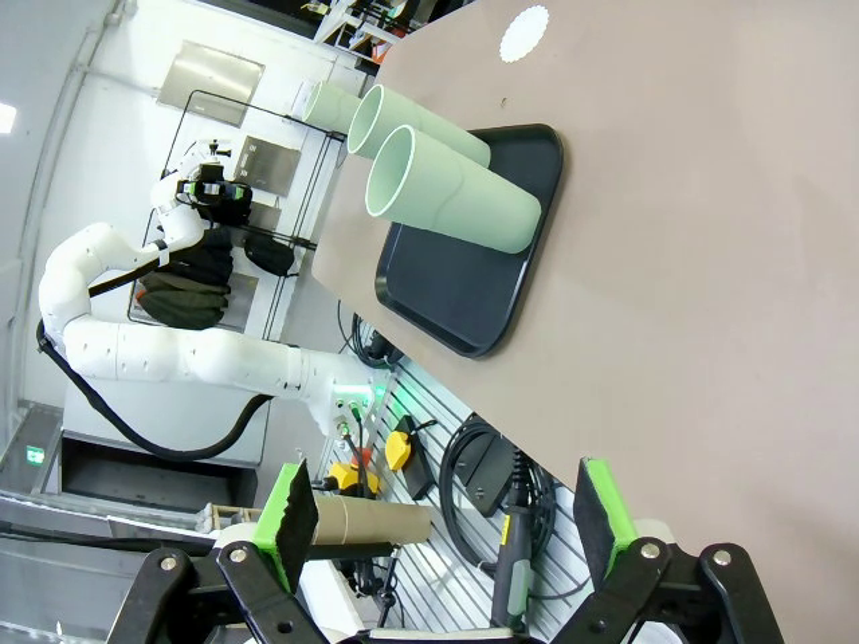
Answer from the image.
Query: If the photo were flipped upside down, which of the cardboard tube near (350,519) or the cup would end up nearer the top edge?
Result: The cardboard tube.
Query: In a coordinate system for this image where y increases upward, would the cup get a lower y value than the cardboard tube?
Result: No.
